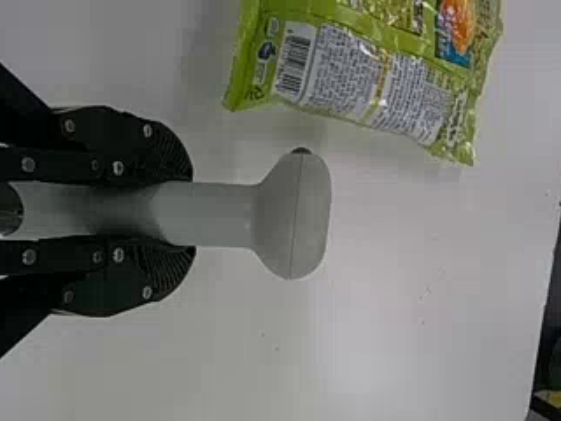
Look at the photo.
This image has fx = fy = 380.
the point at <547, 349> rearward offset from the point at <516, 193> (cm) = 139.5
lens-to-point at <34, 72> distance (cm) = 23.2
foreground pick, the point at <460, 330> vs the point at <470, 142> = point at <470, 142>
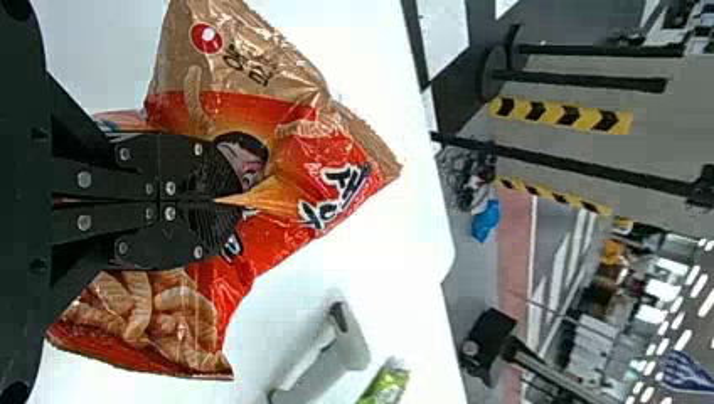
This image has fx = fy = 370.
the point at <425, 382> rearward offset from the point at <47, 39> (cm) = 78.4
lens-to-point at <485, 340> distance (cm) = 339.6
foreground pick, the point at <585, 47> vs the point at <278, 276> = point at <278, 276>
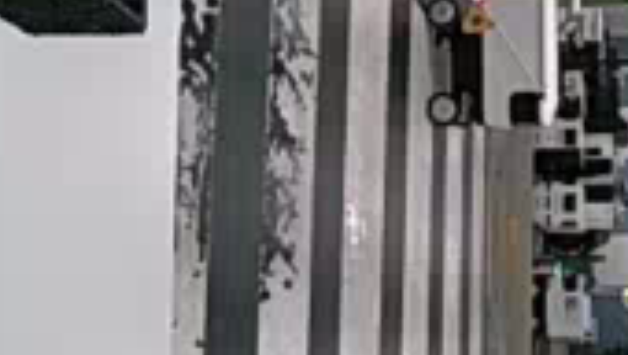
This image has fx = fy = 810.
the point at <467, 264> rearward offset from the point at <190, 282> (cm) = 348.2
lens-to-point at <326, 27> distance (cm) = 308.9
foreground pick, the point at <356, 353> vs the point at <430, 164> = point at <356, 353>
